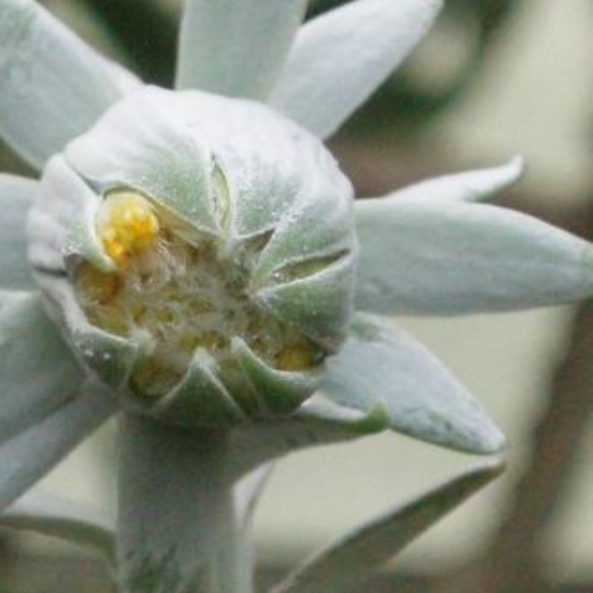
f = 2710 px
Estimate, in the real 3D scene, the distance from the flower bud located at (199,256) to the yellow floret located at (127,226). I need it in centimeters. About 0.4 centimeters.
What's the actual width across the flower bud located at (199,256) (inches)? About 0.7 inches.
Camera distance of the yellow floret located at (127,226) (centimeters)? About 13.8 centimeters.
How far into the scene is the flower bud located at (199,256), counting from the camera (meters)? About 0.137 meters.
